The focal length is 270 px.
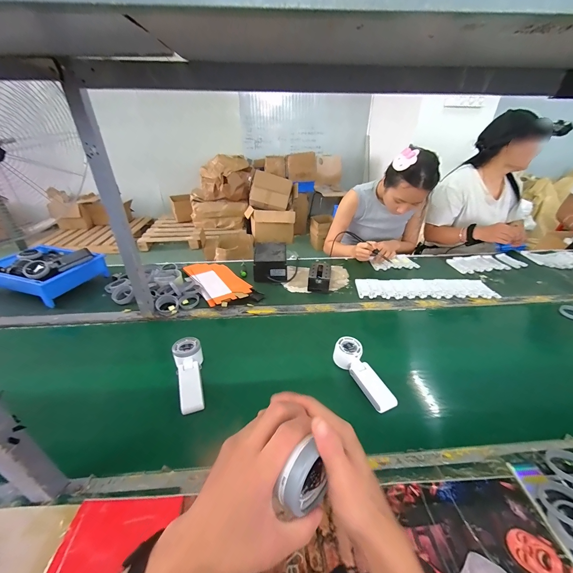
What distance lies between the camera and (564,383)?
52.12 inches

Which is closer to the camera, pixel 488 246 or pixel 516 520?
pixel 516 520

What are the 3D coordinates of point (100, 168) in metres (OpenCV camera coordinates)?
(-0.376, -0.240, 0.544)

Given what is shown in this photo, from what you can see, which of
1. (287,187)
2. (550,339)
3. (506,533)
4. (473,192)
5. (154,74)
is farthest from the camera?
(287,187)

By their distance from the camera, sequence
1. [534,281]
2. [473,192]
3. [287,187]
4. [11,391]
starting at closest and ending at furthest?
[11,391] < [534,281] < [473,192] < [287,187]

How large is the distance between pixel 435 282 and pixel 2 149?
165.7 centimetres

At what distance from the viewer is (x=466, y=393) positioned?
170.5 centimetres

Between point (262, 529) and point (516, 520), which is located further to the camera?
point (516, 520)

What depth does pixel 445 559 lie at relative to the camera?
1.094ft

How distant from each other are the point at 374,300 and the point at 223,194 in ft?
7.733

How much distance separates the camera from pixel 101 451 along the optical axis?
0.642 metres

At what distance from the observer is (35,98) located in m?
1.098

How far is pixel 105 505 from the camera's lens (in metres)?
0.379

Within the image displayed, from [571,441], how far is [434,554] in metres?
0.331

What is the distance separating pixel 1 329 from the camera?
2.363 ft

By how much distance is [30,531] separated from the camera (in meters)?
0.349

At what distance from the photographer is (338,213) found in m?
1.144

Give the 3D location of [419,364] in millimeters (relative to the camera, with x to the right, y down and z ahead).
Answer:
(996, 581, 2002)

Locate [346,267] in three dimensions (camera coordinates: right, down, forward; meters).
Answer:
(0.226, -0.070, 1.012)

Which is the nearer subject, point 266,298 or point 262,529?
point 262,529

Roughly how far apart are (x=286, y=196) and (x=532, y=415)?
237.9cm

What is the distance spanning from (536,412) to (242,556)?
183.4 cm

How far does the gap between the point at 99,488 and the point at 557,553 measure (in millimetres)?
624
